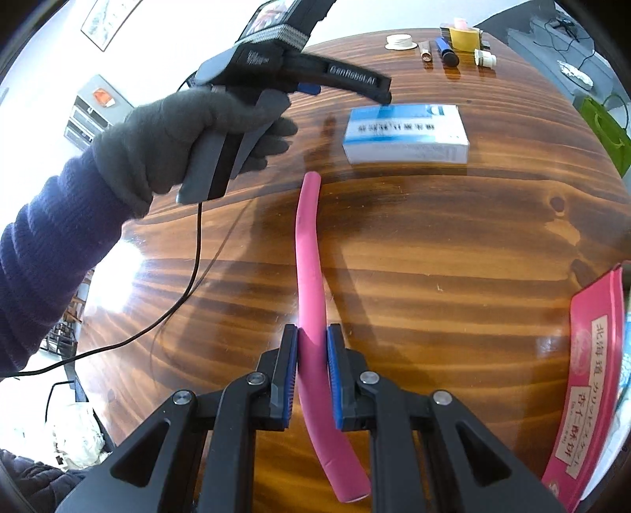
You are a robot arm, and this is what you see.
Would the blue-white box at (406, 134) be more than 10 inches from the camera in this shot? Write 1 for yes and 0 for no.
0

What's the camera's distance to the pink foam rod at (310, 253)? I need it in inches.
6.1 inches

Quick one: depth of the table at (434, 245)? I need it in inches.
6.0 inches

depth check: the spot at pixel (305, 261) vs the spot at pixel (310, 188), which is farther
The spot at pixel (310, 188)

What's the camera depth reading for the spot at pixel (180, 107)? I need it in inches.
4.4 inches

how far away is the spot at pixel (142, 159) from the camera in this shot
I need it in inches.
4.7 inches

